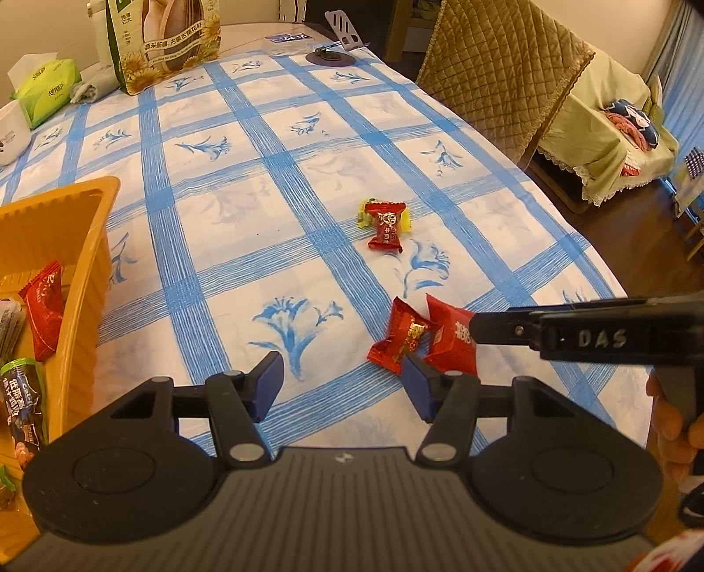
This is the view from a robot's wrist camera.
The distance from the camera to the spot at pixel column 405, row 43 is 245.2 cm.
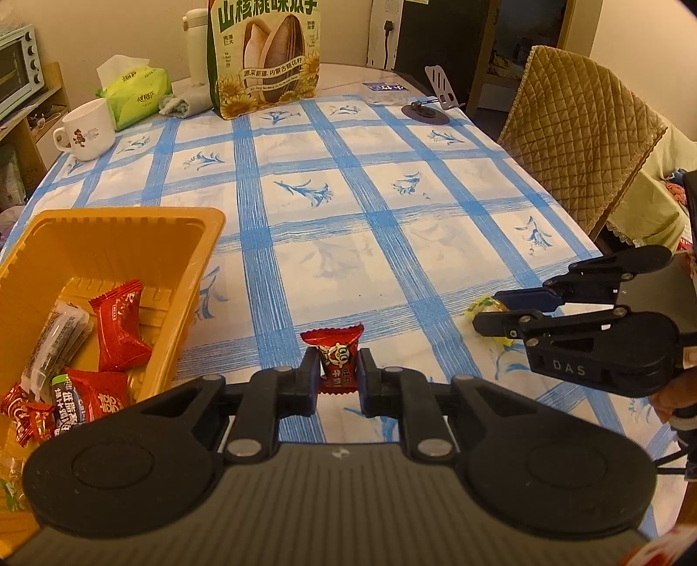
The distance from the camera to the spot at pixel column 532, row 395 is 20.2 cm.
